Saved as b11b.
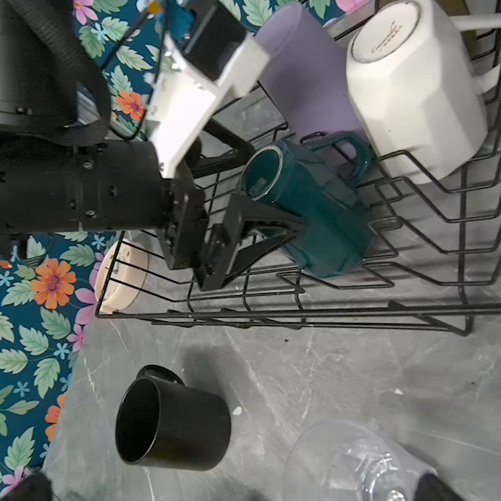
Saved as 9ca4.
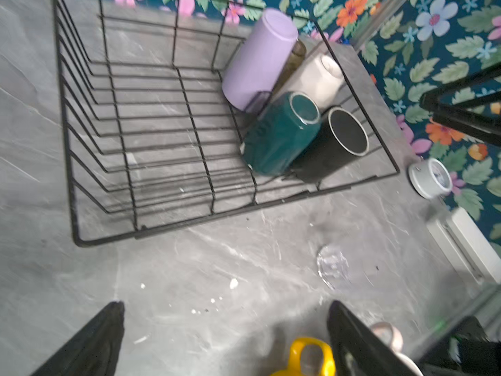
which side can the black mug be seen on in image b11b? left
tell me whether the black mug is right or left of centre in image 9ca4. right
